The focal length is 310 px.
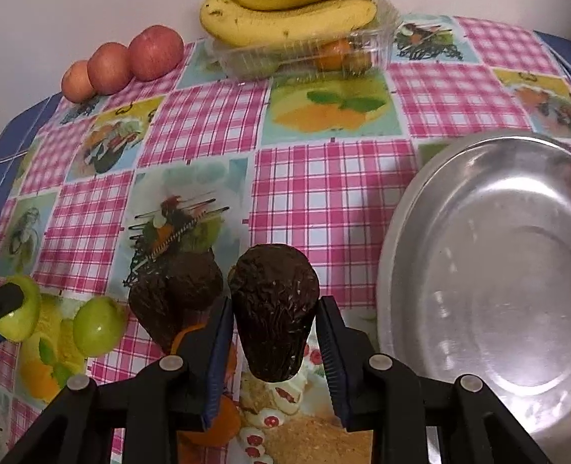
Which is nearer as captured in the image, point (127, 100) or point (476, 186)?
point (476, 186)

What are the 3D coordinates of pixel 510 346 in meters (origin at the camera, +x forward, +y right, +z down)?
(0.147, 0.142, 0.072)

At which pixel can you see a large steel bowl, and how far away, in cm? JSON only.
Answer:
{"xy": [519, 282], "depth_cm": 16.1}

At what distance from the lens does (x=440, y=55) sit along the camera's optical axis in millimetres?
273

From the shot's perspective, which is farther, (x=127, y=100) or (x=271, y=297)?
(x=127, y=100)

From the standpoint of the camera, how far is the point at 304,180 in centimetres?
22.4

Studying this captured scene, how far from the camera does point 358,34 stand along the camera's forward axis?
0.734 feet

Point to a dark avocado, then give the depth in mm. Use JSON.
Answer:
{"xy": [275, 308], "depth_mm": 111}

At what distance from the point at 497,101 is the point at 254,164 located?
0.23 meters

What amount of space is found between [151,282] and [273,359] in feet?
0.35

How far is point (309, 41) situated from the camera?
0.23 meters

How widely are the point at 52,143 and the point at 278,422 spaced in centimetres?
46.3

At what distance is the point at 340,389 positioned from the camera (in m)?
0.08

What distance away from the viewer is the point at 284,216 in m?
0.22

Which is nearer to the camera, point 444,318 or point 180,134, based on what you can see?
point 444,318

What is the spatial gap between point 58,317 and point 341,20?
37.6 centimetres

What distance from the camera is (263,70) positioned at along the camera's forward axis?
0.907 ft

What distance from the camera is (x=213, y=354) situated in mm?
85

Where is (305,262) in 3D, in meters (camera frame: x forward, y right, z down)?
(0.123, 0.008, 0.012)

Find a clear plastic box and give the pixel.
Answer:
[313, 55]
